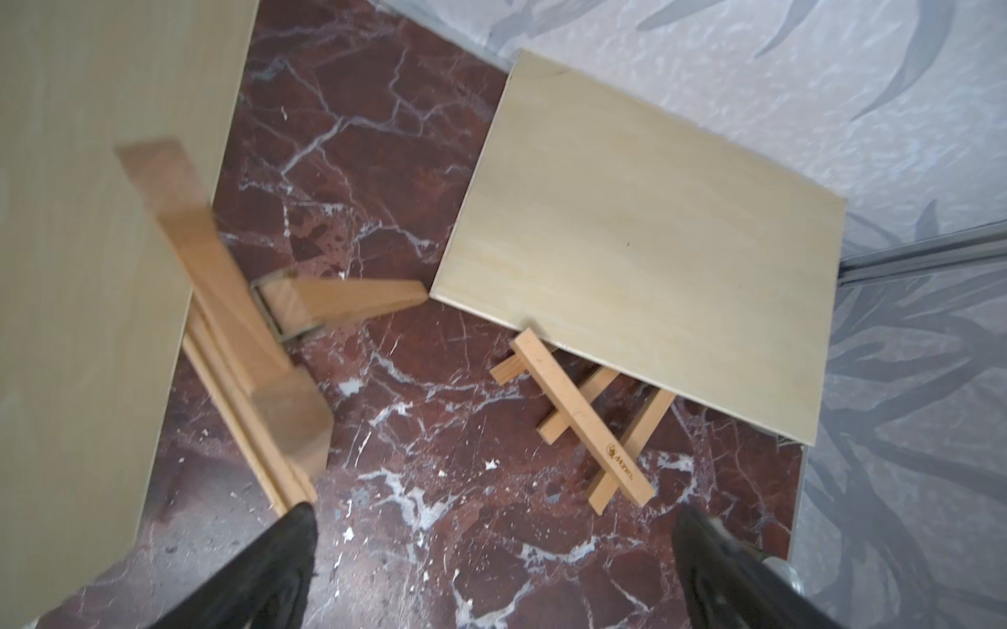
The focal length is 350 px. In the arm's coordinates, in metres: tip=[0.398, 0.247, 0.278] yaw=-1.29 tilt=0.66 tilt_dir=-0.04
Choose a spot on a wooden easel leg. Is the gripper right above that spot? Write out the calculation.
Wooden easel leg: pixel (603, 488)
Where the gripper would land: (431, 415)
Gap right in the picture ≈ 0.174 m
Gap up in the picture ≈ -0.067 m
Picture right, in the arm's axes = (cos(yaw), sin(yaw)) = (cos(-1.29), sin(-1.29)) = (0.277, -0.961)
Picture up, in the arm's axes = (-sin(yaw), cos(yaw)) = (0.961, 0.277)
Move = gap right × picture right + gap up × picture up = 0.174 × (0.277, -0.961) + (-0.067) × (0.961, 0.277) = (-0.016, -0.186) m
Target = tip + move = (0.398, 0.247) + (-0.016, -0.186) = (0.382, 0.061) m
Distance to move = √((-0.016)² + (-0.186)²) = 0.187 m
Lined up (within 0.02 m)? 0.187 ≥ 0.02, so no
